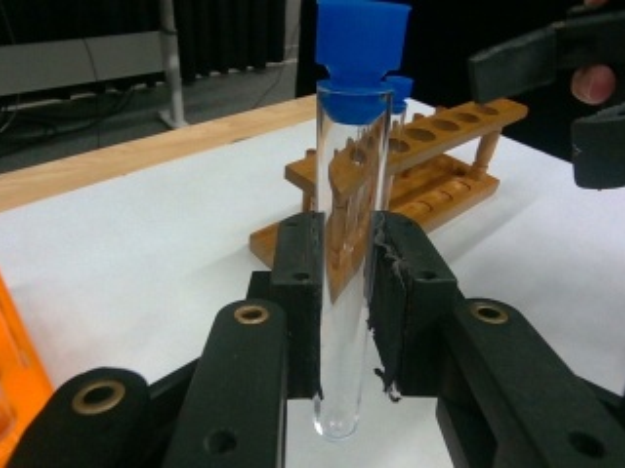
How much distance separates the camera from the spot at (459, 139)?
0.301 m.

Work out whether the spot at (75, 207) or the spot at (137, 416) is the more distant one.
The spot at (75, 207).

Judging from the image, how far is the spot at (495, 273) from the spot at (75, 207)?
0.326 m.

Which one is deeper in the image, the spot at (598, 168) or the spot at (303, 82)?
The spot at (303, 82).

Estimate depth: the spot at (495, 273).
0.316 m.

Guess how far the spot at (598, 34) is from the lens.
0.184 m.

